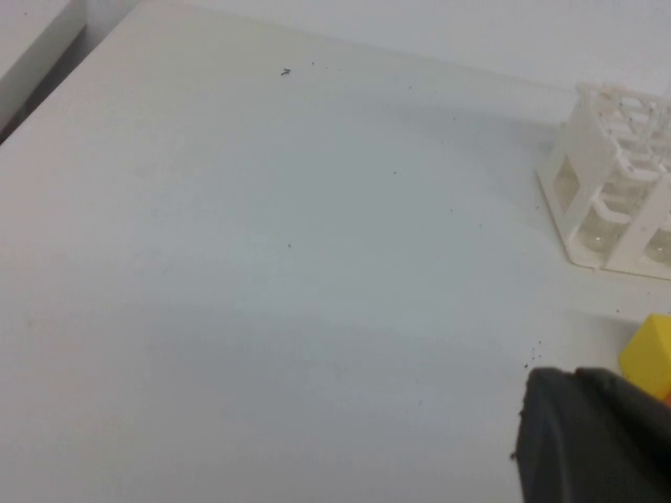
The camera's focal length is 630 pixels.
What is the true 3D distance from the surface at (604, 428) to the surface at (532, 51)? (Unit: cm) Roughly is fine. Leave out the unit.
59

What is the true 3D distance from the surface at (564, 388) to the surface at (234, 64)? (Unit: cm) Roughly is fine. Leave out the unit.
51

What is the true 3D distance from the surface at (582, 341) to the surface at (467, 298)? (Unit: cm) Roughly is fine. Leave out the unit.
6

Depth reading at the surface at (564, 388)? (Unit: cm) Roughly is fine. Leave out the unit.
10

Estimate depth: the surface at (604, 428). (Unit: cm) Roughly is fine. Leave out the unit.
9

